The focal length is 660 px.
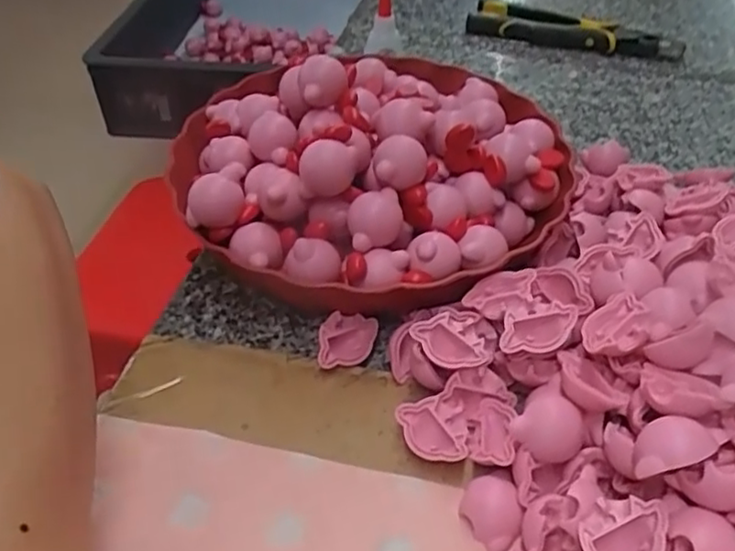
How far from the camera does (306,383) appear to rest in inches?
13.21

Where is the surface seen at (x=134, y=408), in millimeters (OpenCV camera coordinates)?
(-114, 65, 323)

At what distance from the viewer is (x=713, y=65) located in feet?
1.879

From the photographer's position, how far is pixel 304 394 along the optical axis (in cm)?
32.9

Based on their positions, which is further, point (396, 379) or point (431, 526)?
point (396, 379)

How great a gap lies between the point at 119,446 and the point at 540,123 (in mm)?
292

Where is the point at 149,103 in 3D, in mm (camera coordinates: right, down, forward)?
(-289, -228, 879)

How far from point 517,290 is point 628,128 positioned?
0.833 feet

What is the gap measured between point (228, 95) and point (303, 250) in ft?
0.479

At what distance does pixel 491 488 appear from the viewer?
281 mm

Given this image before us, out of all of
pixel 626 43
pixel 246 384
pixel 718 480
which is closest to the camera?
pixel 718 480

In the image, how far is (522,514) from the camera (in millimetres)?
270

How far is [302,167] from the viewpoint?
33.7 cm

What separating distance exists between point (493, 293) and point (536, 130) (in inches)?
4.86

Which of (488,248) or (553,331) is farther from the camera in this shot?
(488,248)

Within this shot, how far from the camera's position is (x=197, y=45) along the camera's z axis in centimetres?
101.6

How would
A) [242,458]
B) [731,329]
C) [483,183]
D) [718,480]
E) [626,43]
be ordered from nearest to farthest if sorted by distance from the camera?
[718,480] → [731,329] → [242,458] → [483,183] → [626,43]

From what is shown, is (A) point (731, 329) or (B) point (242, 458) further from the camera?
(B) point (242, 458)

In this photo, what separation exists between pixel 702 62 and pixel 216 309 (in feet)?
1.554

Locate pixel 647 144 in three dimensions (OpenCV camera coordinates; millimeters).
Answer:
(207, -97, 489)

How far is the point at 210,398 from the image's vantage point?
32.1cm

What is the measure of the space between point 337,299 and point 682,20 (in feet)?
1.663

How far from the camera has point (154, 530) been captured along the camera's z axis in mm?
272
